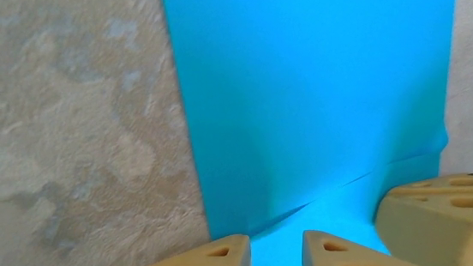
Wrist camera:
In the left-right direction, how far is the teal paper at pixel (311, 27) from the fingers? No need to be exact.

1 centimetre to the right

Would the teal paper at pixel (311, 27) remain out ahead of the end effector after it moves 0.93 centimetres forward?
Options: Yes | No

Yes

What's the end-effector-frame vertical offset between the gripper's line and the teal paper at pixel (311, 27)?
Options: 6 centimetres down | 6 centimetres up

6 centimetres up

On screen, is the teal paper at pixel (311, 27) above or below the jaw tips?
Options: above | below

above

